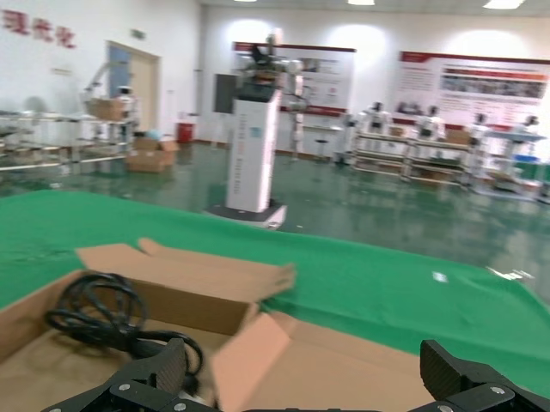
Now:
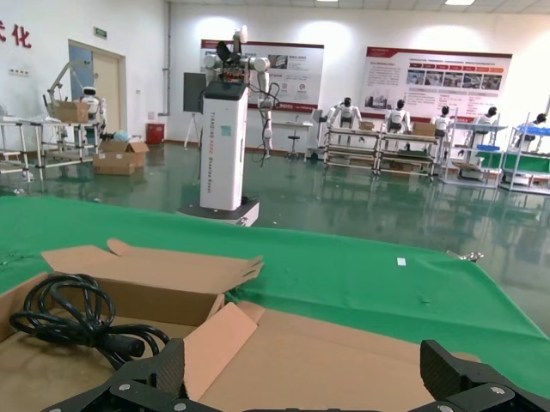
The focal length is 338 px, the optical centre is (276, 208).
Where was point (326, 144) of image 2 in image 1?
[354, 149]
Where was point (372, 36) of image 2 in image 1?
[407, 40]
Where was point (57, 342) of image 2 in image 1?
[88, 343]
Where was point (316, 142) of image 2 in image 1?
[344, 147]
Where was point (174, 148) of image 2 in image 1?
[203, 147]
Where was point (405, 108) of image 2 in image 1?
[437, 115]
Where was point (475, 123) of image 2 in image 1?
[513, 132]
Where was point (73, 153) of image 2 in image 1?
[107, 149]
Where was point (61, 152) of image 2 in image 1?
[96, 148]
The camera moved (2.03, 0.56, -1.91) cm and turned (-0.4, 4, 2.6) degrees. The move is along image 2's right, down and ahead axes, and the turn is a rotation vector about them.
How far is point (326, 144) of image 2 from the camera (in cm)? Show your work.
In image 1: (354, 149)
Lens distortion: small
With the camera's turn undone = (354, 149) rotated by (0.4, -4, -2.6) degrees = (327, 144)
Shift in x = 327 - 326 = 1 px, too small to triangulate
Depth: about 618.8 cm
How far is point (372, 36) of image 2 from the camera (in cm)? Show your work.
In image 1: (407, 40)
Lens distortion: small
With the camera's turn undone = (407, 40) rotated by (0.4, -4, -2.6) degrees = (373, 36)
Shift in x = 373 - 372 = 1 px, too small to triangulate
Depth: about 605.6 cm
